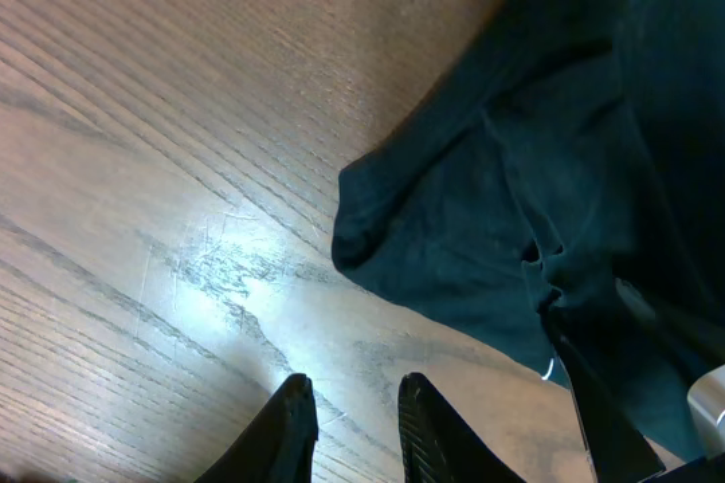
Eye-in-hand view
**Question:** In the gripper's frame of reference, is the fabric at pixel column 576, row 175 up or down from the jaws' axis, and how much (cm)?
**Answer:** up 1.2 cm

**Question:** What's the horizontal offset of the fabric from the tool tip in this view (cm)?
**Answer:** right 10.1 cm

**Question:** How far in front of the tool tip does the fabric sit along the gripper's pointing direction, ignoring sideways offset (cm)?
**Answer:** about 12.1 cm

